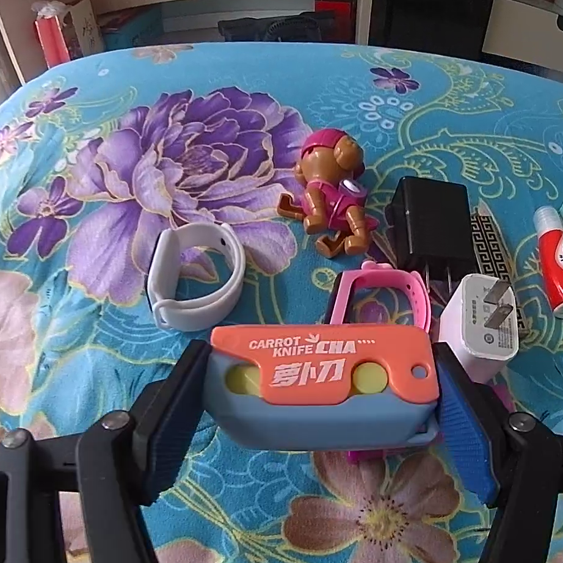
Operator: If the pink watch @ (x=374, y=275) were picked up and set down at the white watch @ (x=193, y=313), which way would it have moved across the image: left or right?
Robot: Left.
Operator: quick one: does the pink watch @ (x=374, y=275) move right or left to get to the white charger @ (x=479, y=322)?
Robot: Right.
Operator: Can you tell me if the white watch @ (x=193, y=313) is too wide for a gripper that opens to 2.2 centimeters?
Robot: Yes.
